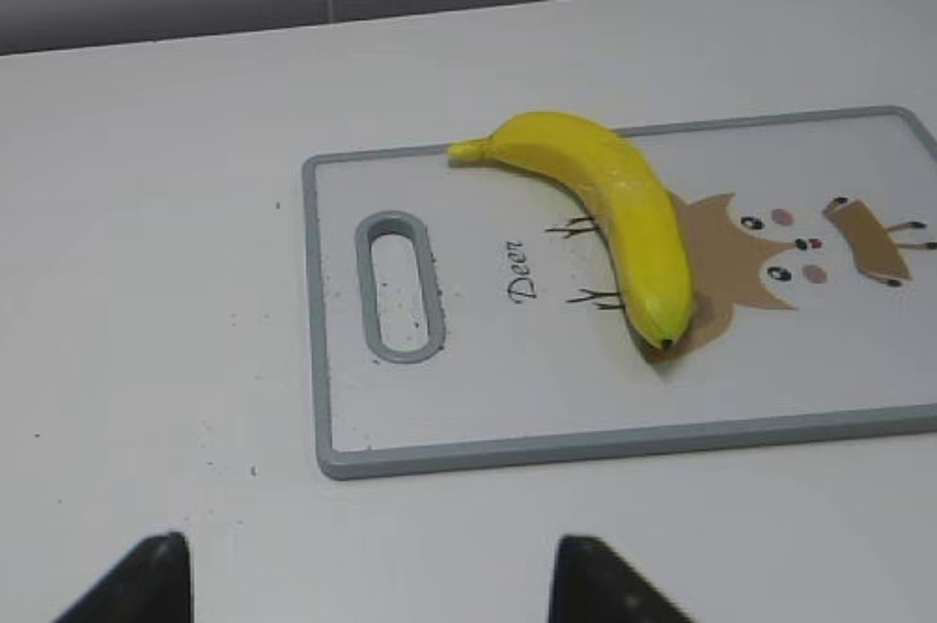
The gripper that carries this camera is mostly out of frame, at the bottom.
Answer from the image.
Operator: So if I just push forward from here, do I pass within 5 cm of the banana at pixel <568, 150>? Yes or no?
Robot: No
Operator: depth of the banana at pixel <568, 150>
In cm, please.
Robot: 49 cm
